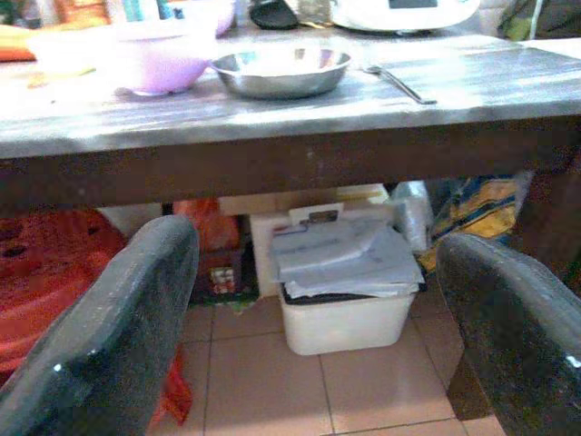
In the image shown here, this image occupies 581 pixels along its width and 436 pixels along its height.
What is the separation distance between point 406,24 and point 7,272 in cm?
77.3

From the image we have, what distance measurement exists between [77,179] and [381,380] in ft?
2.65

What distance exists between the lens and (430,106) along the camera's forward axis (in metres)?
0.35

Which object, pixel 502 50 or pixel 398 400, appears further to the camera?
pixel 398 400

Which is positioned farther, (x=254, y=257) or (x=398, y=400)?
(x=254, y=257)

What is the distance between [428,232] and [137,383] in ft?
3.19

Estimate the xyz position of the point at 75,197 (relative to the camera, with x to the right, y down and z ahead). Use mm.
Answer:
(-226, -21, 376)

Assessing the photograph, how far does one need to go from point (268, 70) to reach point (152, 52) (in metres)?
0.14

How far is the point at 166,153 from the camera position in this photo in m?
0.36

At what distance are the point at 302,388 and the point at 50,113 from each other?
2.547 feet

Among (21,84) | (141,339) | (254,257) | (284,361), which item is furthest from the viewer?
(254,257)

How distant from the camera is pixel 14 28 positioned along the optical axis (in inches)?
24.88

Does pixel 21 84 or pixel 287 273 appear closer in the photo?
pixel 21 84

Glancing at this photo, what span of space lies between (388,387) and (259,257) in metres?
0.46

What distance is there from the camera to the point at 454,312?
3.69 inches

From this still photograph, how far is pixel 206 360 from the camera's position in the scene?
0.95 meters

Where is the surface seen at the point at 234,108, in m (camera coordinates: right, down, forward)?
(-0.060, -0.108, 0.363)

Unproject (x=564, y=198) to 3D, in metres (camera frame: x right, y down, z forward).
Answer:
(0.342, -0.025, 0.469)

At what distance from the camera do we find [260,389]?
0.89m

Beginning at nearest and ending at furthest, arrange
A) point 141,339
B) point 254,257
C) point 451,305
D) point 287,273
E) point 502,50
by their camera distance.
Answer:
point 141,339 → point 451,305 → point 502,50 → point 287,273 → point 254,257

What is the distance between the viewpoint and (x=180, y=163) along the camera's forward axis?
1.205 feet

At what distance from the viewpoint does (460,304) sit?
0.293ft

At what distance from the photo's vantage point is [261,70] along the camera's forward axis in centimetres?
43.9
